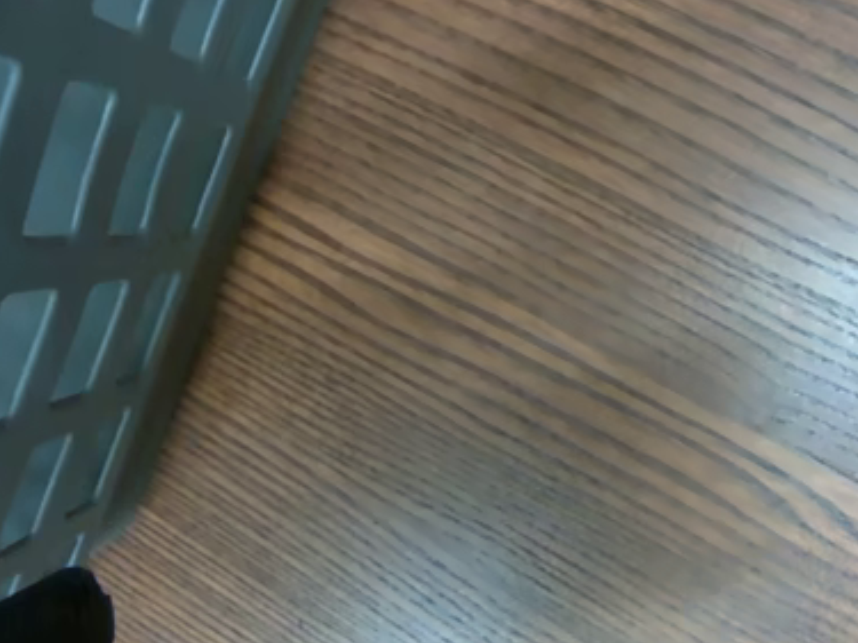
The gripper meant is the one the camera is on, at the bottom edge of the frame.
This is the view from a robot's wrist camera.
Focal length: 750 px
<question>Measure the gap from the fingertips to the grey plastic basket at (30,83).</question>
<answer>0.101 m</answer>
